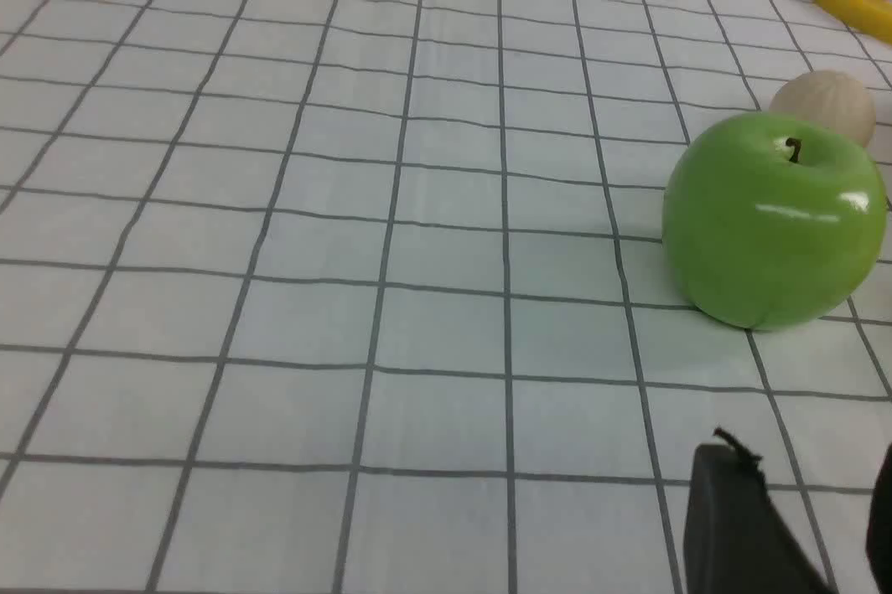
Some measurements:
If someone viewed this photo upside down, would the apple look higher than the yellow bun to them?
yes
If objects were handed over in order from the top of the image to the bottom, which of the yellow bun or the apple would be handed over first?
the yellow bun
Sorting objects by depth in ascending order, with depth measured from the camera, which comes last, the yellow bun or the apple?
the yellow bun
